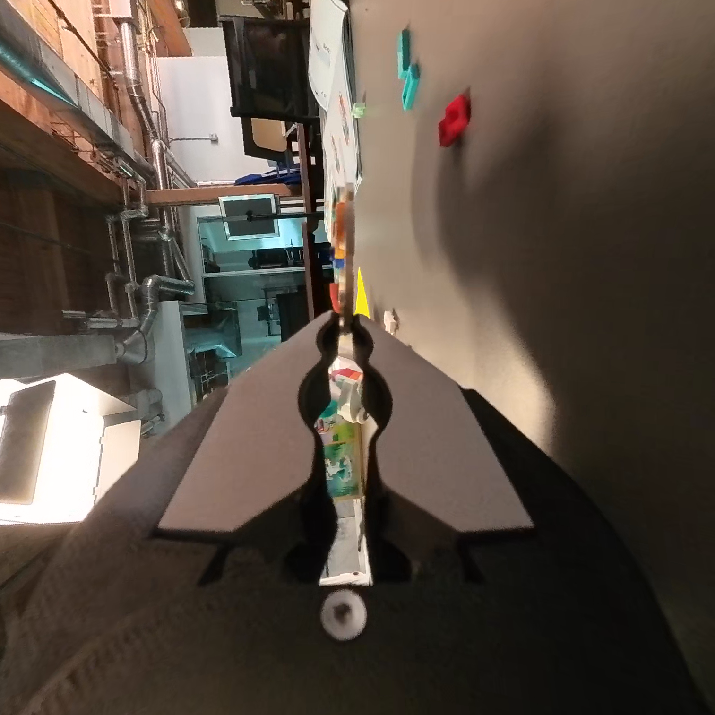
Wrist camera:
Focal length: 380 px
point [400, 51] observed depth	17.2 cm
farther one between point [416, 654] and point [499, 29]	point [499, 29]
point [519, 98] observed depth	9.2 cm
distance camera to point [548, 193]	8.5 cm
point [526, 199] depth (from camera)	9.3 cm
point [400, 51] / point [548, 193] distance	13.6 cm
depth of point [527, 482]	7.4 cm
